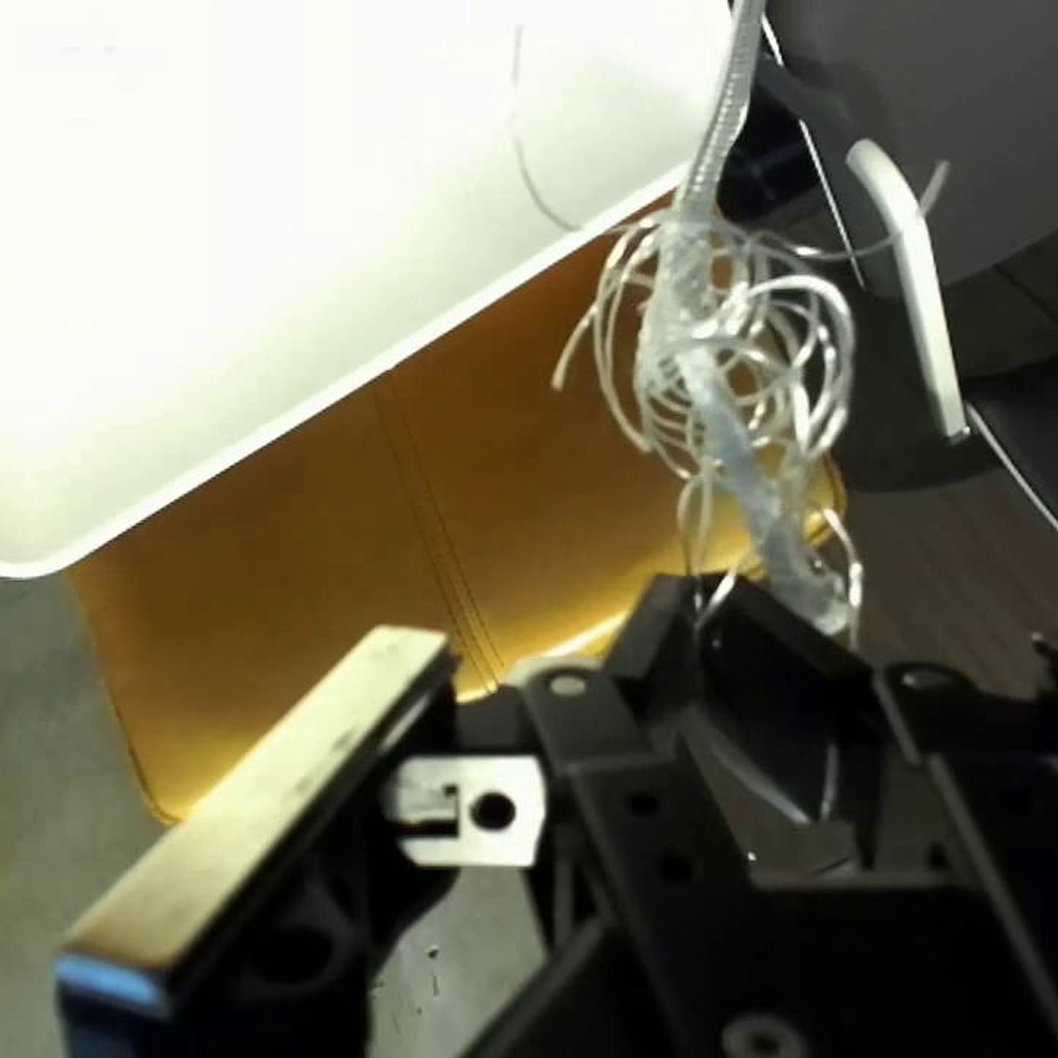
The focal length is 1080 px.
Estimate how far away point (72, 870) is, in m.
0.62
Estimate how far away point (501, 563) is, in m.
0.51
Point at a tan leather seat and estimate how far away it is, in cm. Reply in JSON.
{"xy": [460, 509], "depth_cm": 52.0}
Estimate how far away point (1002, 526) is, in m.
1.27
